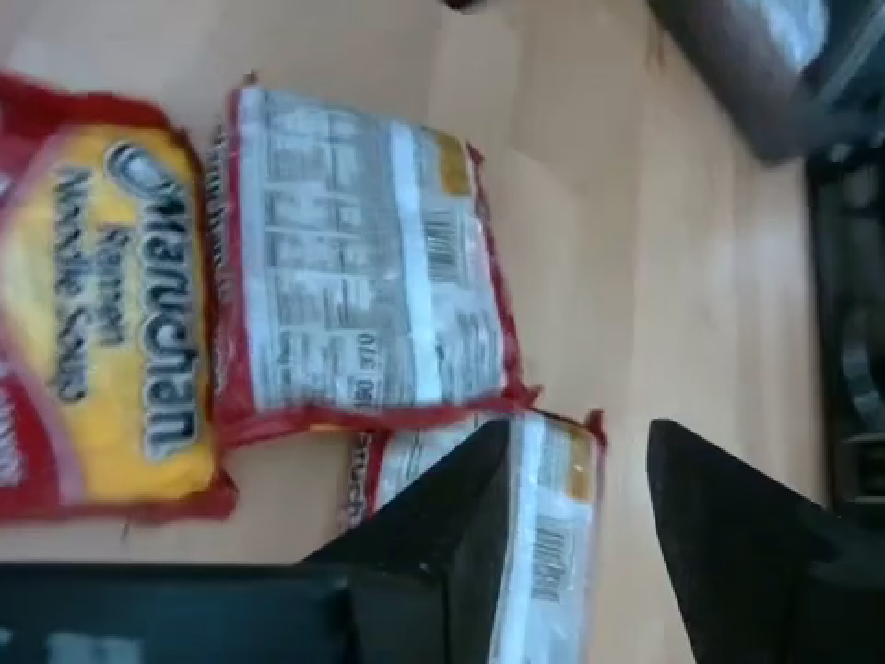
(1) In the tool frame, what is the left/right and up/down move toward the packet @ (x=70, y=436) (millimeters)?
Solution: Left: 130mm, down: 23mm.
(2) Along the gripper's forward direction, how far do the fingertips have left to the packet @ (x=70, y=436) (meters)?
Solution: 0.042m.
